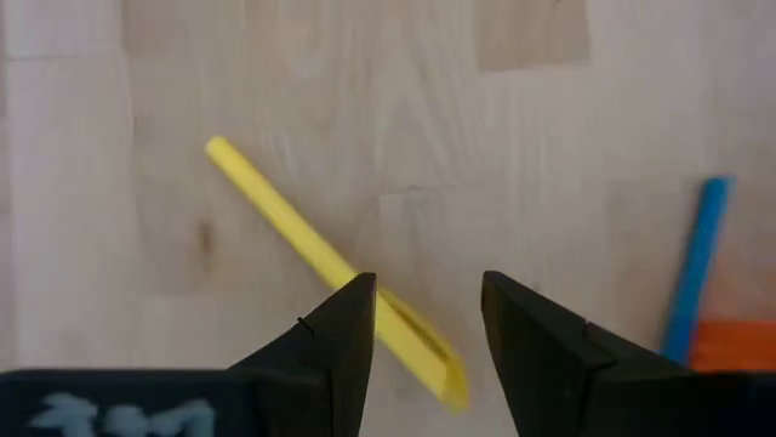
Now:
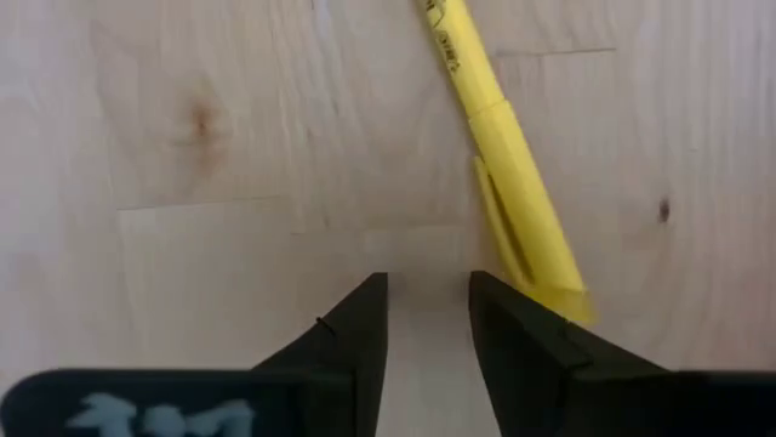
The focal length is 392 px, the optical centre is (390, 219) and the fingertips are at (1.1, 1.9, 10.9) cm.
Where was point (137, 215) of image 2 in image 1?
[157, 300]
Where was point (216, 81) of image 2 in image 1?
[216, 208]
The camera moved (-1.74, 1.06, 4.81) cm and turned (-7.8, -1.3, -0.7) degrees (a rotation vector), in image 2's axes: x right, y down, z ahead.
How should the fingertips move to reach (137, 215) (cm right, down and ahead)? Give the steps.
Same point in image 1: (157, 300)
Lens distortion: small
With the camera's turn undone = (157, 300) rotated by (7.8, 1.3, 0.7) degrees = (172, 242)
Parallax in x = 172 - 137 = 35 px
Pixels from centre = 172 - 390 = -218 px
Depth = (focal length · move right - pixels from centre · move ahead) / parallax = (392 · (-1.74) - (-218) · 4.81) / 35 = (-682.08 - (-1048.58)) / 35 = 366.5 / 35 = 10.5 cm
Right of the camera = (x - centre x) · depth / focal length = (137 - 390) · 10.5 / 392 = -6.8 cm
Down from the camera = (y - centre y) · depth / focal length = (215 - 219) · 10.5 / 392 = -0.1 cm
From the fingertips = (right, down, depth) - fingertips = (-6.8, -0.1, 10.5) - (1.1, 1.9, 10.9) = (-7.9, -2.0, -0.4) cm
If I closed now, would that point be between the fingertips? no
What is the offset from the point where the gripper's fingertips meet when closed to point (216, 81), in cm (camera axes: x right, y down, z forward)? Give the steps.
Same point in image 1: (216, 208)
Lens distortion: small
With the camera's turn undone = (216, 208) rotated by (7.8, 1.3, 0.7) degrees = (225, 152)
Parallax in y = 152 - 81 = 71 px
Pixels from centre = 152 - 219 = -67 px
Depth = (focal length · move down - pixels from centre · move ahead) / parallax = (392 · 1.06 - (-67) · 4.81) / 71 = (415.52 - (-322.27)) / 71 = 737.79 / 71 = 10.4 cm
Right of the camera = (x - centre x) · depth / focal length = (216 - 390) · 10.4 / 392 = -4.6 cm
Down from the camera = (y - centre y) · depth / focal length = (81 - 219) · 10.4 / 392 = -3.7 cm
From the fingertips = (right, down, depth) - fingertips = (-4.6, -3.7, 10.4) - (1.1, 1.9, 10.9) = (-5.7, -5.6, -0.5) cm
If I closed now, would that point be between the fingertips? no
